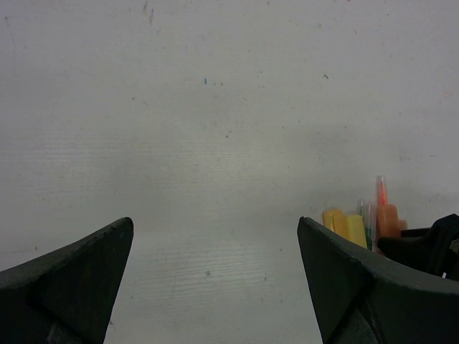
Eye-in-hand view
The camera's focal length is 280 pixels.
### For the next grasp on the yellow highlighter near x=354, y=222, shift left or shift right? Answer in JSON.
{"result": "right"}

